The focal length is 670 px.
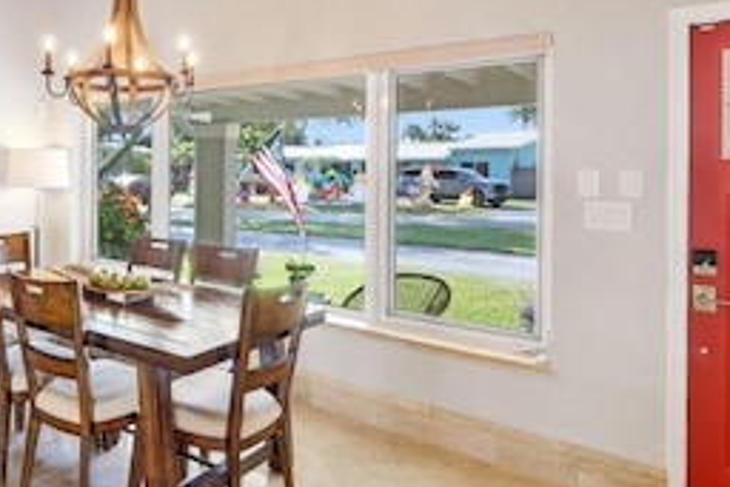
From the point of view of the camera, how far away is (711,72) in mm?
3013

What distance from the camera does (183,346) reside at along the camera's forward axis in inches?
92.9

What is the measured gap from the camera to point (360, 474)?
3285mm

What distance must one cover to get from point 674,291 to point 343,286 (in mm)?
1661

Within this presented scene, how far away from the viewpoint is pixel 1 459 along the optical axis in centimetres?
265

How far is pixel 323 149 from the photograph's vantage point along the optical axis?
13.2 feet

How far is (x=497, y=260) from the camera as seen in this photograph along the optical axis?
3656 mm

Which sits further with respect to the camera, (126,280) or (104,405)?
(126,280)

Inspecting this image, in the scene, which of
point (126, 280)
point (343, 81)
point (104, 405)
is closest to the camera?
point (104, 405)

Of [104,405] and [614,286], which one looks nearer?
[104,405]

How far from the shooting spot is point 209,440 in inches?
98.9

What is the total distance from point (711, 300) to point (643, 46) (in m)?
1.05

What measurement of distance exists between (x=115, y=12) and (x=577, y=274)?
7.65 ft

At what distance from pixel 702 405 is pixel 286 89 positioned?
8.23 ft

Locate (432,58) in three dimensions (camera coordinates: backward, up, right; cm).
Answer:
(-348, 96, 29)

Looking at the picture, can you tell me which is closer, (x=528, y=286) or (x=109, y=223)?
(x=528, y=286)

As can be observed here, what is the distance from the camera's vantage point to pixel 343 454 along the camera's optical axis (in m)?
3.47

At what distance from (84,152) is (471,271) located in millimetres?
3100

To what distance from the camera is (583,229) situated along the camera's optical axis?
3.29m

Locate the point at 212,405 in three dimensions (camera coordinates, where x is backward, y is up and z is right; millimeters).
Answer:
(-2589, -617, -620)

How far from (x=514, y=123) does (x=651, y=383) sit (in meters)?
1.26

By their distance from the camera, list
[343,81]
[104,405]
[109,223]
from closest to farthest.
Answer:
[104,405]
[343,81]
[109,223]

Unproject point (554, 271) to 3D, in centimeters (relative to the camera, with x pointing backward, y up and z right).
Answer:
(-336, -10, 77)
